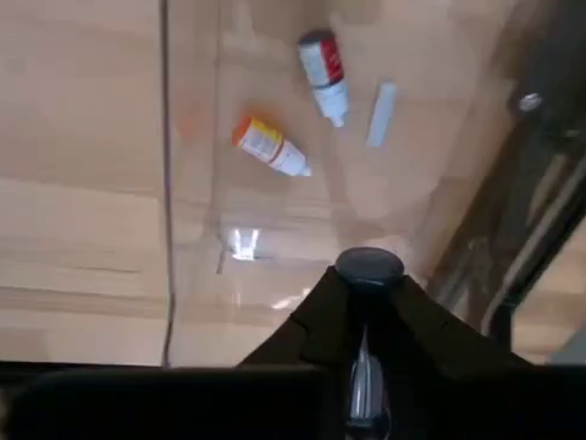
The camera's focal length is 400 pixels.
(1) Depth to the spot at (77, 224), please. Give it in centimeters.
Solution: About 26.8 cm.
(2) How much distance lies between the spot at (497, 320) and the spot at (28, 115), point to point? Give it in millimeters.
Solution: About 303 mm.
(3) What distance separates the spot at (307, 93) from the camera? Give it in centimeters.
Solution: About 21.9 cm.
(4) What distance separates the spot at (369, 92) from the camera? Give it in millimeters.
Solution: About 219 mm.
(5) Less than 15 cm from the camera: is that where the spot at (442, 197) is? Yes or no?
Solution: No.
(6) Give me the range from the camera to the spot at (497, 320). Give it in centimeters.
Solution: About 25.1 cm.
